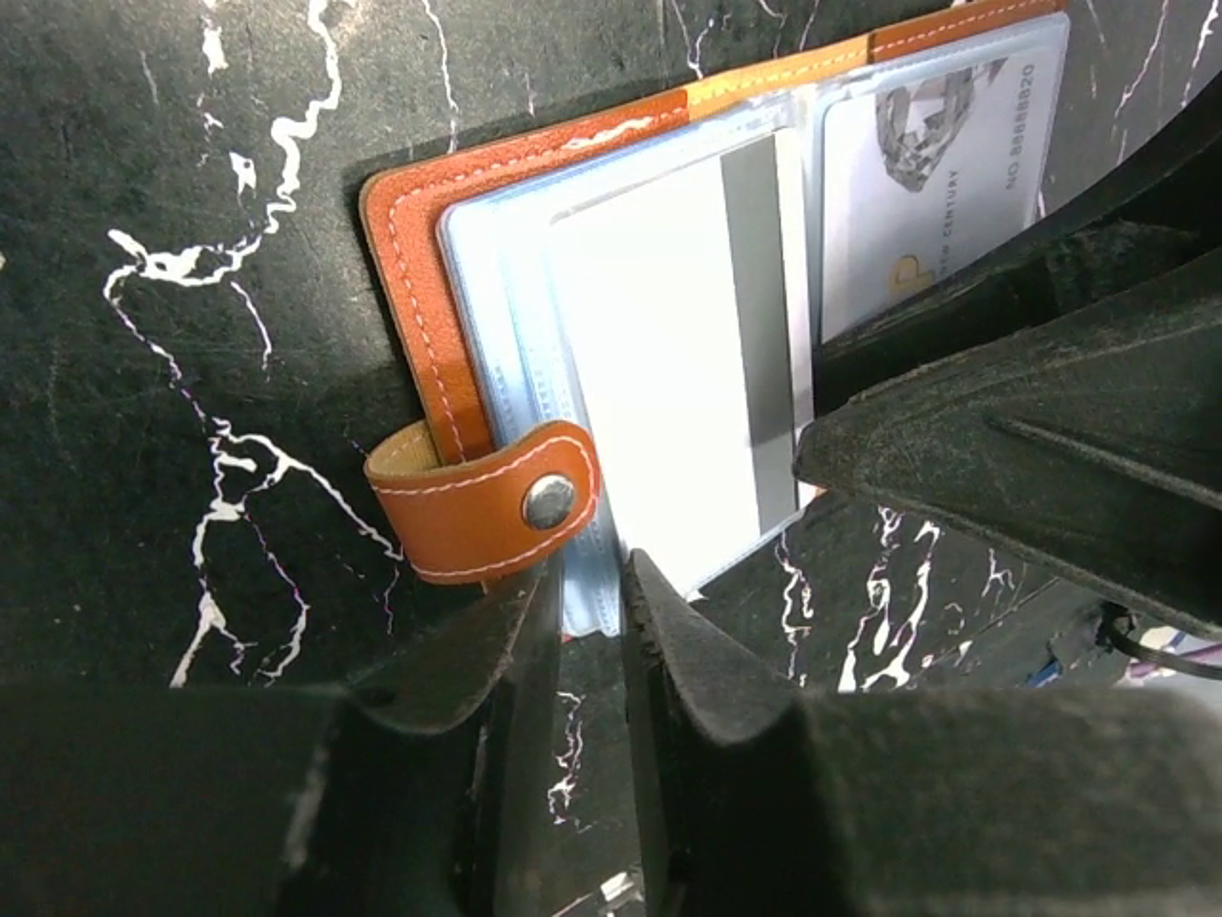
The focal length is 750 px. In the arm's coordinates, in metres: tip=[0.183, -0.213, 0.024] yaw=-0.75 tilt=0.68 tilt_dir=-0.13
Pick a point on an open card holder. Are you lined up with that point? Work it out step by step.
Open card holder: pixel (411, 268)
Spot straight below the gripper: (588, 558)
Error right in the picture ~ -0.027 m
Error up in the picture ~ 0.060 m
Picture right, in the arm's axes = (cos(yaw), sin(yaw)) = (cos(-0.75), sin(-0.75)) = (0.732, -0.682)
Picture up, in the arm's axes = (-sin(yaw), cos(yaw)) = (0.682, 0.732)
Move = error right * picture right + error up * picture up = -0.027 * (0.732, -0.682) + 0.060 * (0.682, 0.732) = (0.021, 0.062) m
Target = tip + move = (0.183, -0.213) + (0.021, 0.062) = (0.204, -0.151) m
Distance to move = sqrt(0.021**2 + 0.062**2) = 0.065 m
Lined up (within 0.02 m)? 0.065 >= 0.02, so no
